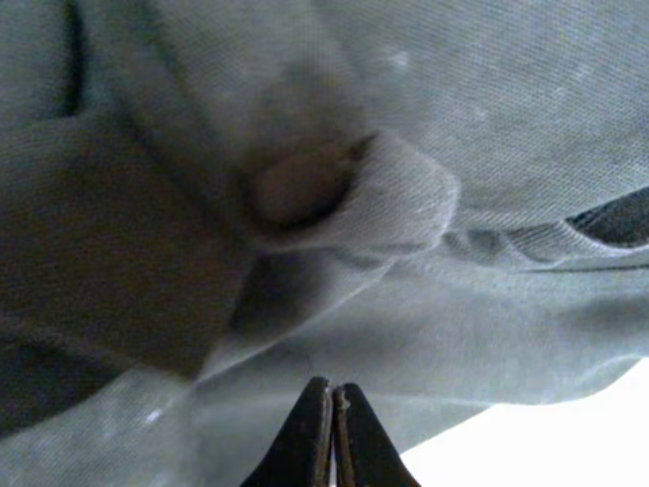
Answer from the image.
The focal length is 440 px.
More than 20 cm between the camera and the surface at <252, 146>? Yes or no? -> No.
distance from camera to the surface at <623, 49>? -> 8.4 cm.
depth from camera for the surface at <11, 118> -> 8.6 cm.
Does the surface at <483, 268> or the surface at <319, 31> sit farther from the camera? -> The surface at <483, 268>.
depth from camera for the surface at <358, 110> -> 8.7 cm.
What is the depth value of the surface at <381, 192>? -> 8.3 cm.
Find the distance between the surface at <483, 268> and the surface at <381, 192>. -> 5.1 cm.
